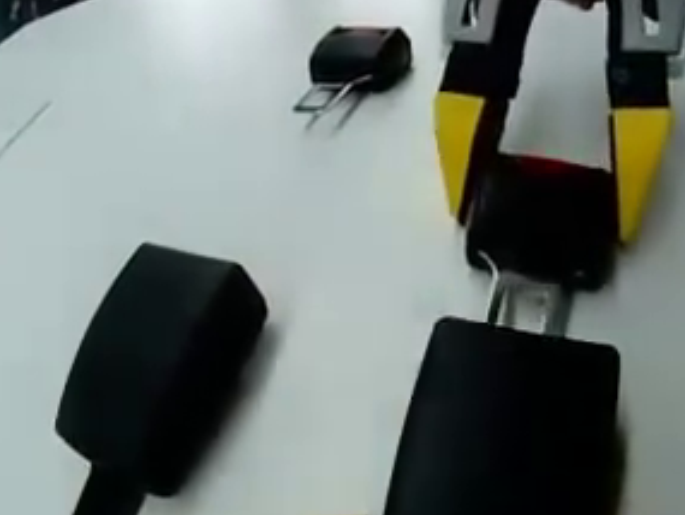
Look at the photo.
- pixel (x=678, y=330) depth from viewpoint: 5.5 in
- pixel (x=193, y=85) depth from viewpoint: 13.0 in
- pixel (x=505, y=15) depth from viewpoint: 7.1 in
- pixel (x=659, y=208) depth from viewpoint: 7.0 in
